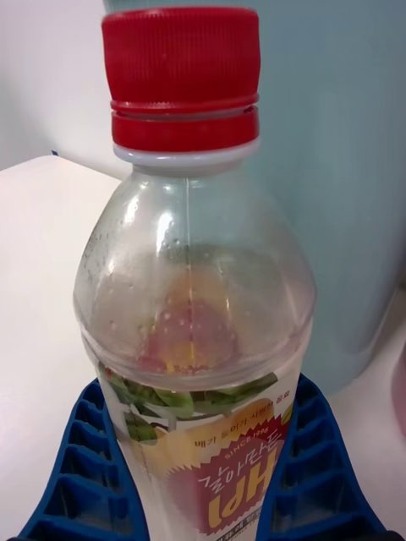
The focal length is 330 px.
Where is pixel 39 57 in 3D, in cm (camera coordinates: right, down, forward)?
(-25.9, -34.8, 53.1)

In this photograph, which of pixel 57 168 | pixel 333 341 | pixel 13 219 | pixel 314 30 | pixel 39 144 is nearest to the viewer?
pixel 314 30

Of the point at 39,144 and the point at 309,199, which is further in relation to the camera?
the point at 39,144

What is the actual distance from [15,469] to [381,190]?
255mm

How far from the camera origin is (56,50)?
483 millimetres

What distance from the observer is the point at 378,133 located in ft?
0.35

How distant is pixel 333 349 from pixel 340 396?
0.05 meters

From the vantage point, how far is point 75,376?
0.840 ft

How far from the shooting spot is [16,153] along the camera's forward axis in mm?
880

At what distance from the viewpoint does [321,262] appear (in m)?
0.14

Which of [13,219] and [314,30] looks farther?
[13,219]

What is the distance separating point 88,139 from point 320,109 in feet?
1.76

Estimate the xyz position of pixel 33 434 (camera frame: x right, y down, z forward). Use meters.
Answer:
(-0.113, 0.110, 0.224)

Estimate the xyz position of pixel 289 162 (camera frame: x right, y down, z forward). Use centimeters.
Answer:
(3.1, -3.9, 11.6)

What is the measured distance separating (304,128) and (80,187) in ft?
1.61

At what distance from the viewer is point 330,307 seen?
164mm

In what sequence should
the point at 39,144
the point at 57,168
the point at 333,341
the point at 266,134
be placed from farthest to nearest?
the point at 39,144, the point at 57,168, the point at 333,341, the point at 266,134

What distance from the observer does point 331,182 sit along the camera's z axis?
11.9 centimetres

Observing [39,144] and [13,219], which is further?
[39,144]

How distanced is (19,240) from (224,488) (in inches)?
16.49

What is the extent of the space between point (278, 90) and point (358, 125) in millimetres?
29

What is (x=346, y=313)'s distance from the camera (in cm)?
16.9

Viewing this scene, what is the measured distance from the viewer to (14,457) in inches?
8.39
